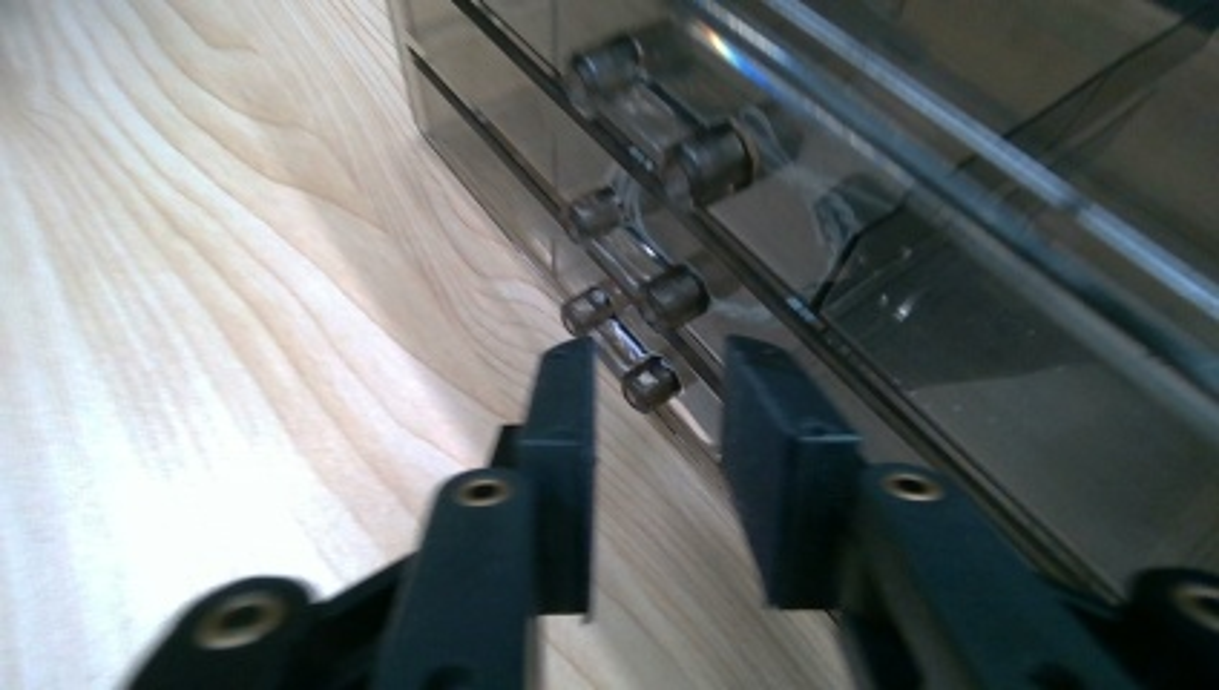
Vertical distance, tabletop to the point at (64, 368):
0.0 cm
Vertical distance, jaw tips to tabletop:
5.0 cm
